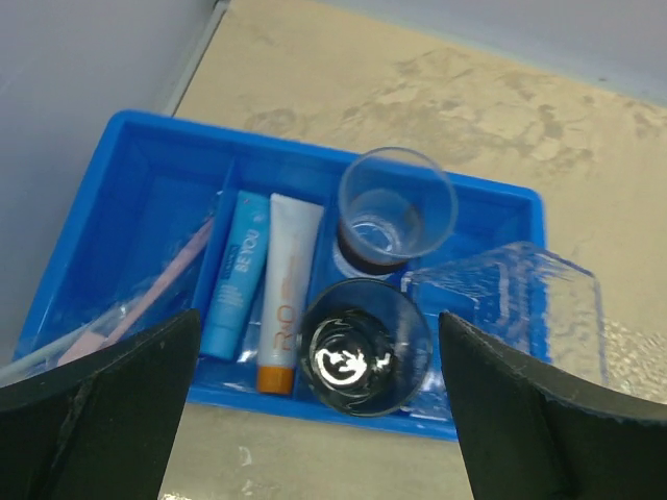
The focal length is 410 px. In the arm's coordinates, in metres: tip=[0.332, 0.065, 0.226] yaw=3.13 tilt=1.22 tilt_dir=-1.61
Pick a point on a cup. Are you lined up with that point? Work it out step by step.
Cup: at (365, 335)
Where the gripper would land if it went straight down: (306, 359)
Error right in the image ≈ 0.043 m
Error up in the image ≈ 0.021 m
Image right, in the arm's axes = (cos(yaw), sin(yaw)) = (cos(3.13), sin(3.13)) = (-1.000, 0.012)
Image up, in the arm's axes = (-sin(yaw), cos(yaw)) = (-0.012, -1.000)
Move = error right × image right + error up × image up = 0.043 × (-1.000, 0.012) + 0.021 × (-0.012, -1.000) = (-0.043, -0.020) m
Target = tip + move = (0.332, 0.065) + (-0.043, -0.020) = (0.289, 0.045) m
Distance to move = √((-0.043)² + (-0.020)²) = 0.047 m
Lined up (within 0.02 m)? 0.047 ≥ 0.02, so no
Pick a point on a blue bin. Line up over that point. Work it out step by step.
Blue bin: at (158, 174)
Where the gripper would land if it went straight down: (306, 359)
Error right in the image ≈ -0.139 m
Error up in the image ≈ 0.173 m
Image right, in the arm's axes = (cos(yaw), sin(yaw)) = (cos(3.13), sin(3.13)) = (-1.000, 0.012)
Image up, in the arm's axes = (-sin(yaw), cos(yaw)) = (-0.012, -1.000)
Move = error right × image right + error up × image up = -0.139 × (-1.000, 0.012) + 0.173 × (-0.012, -1.000) = (0.137, -0.175) m
Target = tip + move = (0.332, 0.065) + (0.137, -0.175) = (0.469, -0.110) m
Distance to move = √(0.137² + (-0.175)²) = 0.222 m
Lined up before moving (within 0.02 m)? 0.222 ≥ 0.02, so no
